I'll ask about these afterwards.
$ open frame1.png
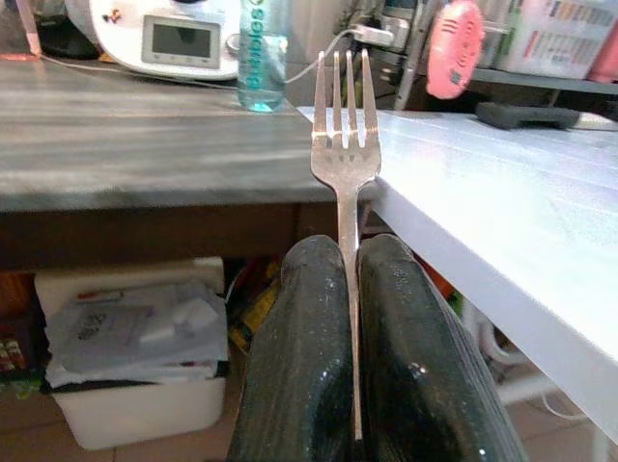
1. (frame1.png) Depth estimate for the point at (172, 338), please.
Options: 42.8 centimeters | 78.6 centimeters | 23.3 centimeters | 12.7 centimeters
78.6 centimeters
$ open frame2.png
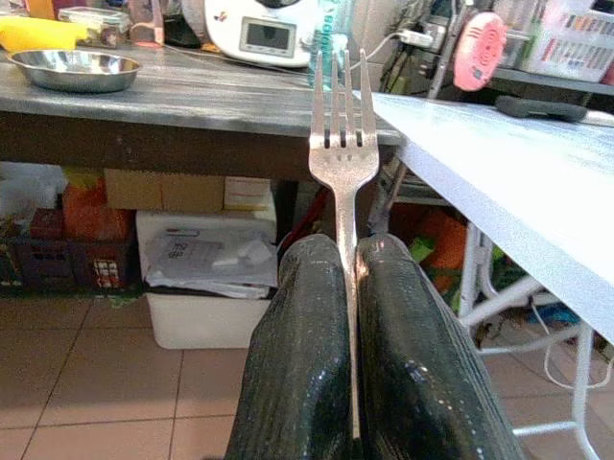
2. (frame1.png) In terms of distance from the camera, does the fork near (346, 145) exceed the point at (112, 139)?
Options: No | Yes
No
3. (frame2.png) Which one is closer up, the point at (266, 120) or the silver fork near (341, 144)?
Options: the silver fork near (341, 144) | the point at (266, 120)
the silver fork near (341, 144)
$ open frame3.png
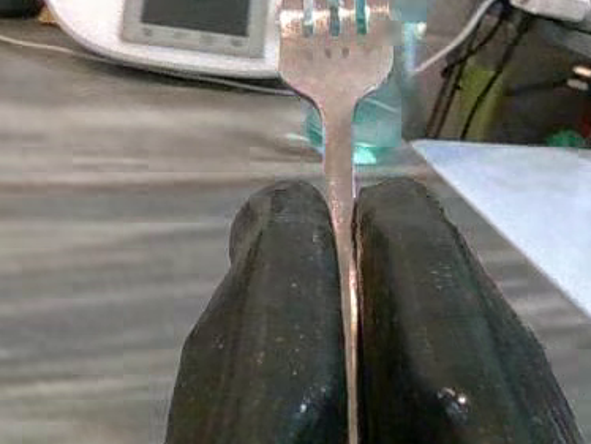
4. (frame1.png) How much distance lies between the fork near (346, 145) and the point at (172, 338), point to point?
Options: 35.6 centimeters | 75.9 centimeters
75.9 centimeters
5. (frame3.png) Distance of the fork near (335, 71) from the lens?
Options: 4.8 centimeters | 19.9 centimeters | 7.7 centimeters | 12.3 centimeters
12.3 centimeters
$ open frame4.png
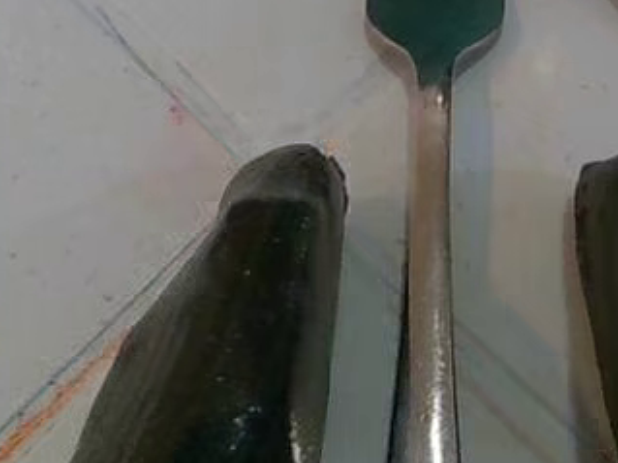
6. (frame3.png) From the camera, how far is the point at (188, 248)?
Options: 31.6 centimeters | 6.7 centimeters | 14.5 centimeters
31.6 centimeters
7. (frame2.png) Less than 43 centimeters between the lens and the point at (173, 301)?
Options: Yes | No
No
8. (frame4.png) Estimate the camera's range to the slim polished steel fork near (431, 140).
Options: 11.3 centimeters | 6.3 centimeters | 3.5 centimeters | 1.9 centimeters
11.3 centimeters
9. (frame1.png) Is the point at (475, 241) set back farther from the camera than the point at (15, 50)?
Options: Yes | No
No
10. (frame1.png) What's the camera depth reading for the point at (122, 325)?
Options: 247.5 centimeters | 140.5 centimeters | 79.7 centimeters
79.7 centimeters
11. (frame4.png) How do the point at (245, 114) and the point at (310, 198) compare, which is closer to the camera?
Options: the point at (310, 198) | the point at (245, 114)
the point at (310, 198)
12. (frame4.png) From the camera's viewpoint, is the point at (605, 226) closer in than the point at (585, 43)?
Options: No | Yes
Yes
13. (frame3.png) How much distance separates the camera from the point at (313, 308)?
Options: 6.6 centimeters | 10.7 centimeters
6.6 centimeters
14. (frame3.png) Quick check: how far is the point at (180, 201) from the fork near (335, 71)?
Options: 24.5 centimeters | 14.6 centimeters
24.5 centimeters
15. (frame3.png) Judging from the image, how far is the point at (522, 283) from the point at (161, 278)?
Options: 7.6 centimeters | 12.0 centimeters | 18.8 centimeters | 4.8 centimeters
18.8 centimeters
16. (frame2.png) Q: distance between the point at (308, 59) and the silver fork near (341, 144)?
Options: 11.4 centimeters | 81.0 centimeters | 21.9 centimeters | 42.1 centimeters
81.0 centimeters
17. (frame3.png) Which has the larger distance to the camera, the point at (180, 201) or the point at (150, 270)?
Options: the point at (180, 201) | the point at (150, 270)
the point at (180, 201)
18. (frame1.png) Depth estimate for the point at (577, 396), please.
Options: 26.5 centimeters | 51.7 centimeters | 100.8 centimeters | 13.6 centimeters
26.5 centimeters
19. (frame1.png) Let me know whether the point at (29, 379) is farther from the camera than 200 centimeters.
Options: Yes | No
No
